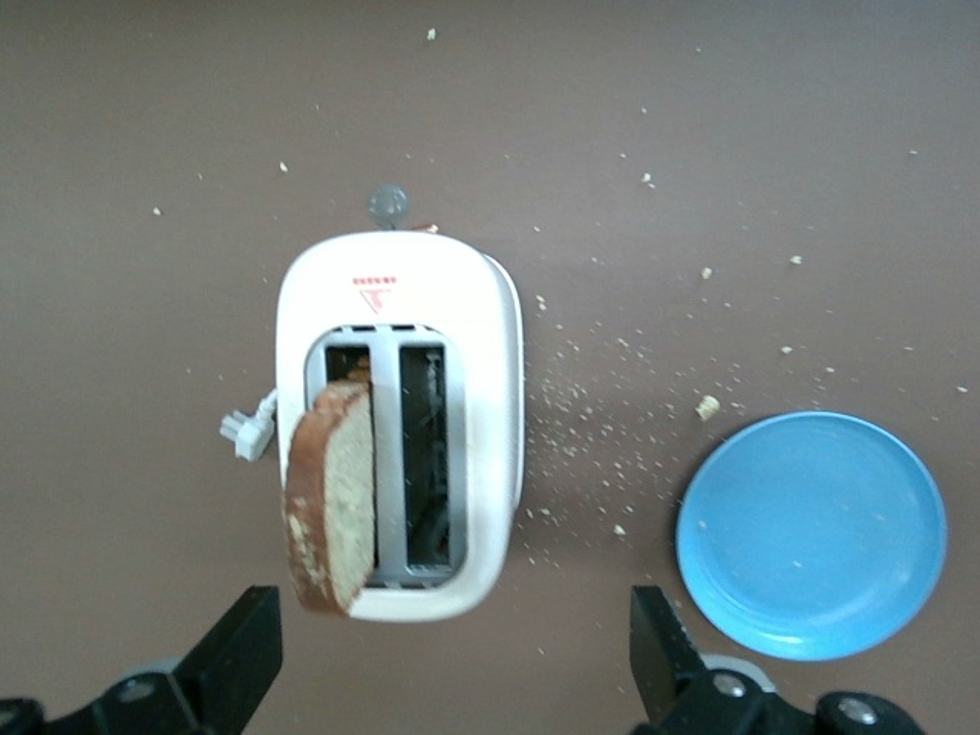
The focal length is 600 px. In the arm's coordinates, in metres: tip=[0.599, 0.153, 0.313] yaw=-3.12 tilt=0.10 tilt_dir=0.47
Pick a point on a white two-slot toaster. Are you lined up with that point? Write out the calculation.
White two-slot toaster: pixel (490, 444)
Spot straight below the gripper: (504, 446)
Gap right in the picture ~ -0.007 m
Gap up in the picture ~ 0.002 m
Picture right, in the arm's axes = (cos(yaw), sin(yaw)) = (cos(-3.12), sin(-3.12)) = (-1.000, -0.022)
Picture up, in the arm's axes = (-sin(yaw), cos(yaw)) = (0.022, -1.000)
Move = gap right * picture right + gap up * picture up = -0.007 * (-1.000, -0.022) + 0.002 * (0.022, -1.000) = (0.007, -0.002) m
Target = tip + move = (0.599, 0.153) + (0.007, -0.002) = (0.606, 0.151) m
Length of the move = sqrt(0.007**2 + (-0.002)**2) = 0.007 m
Lined up (within 0.02 m)? 0.007 < 0.02, so yes
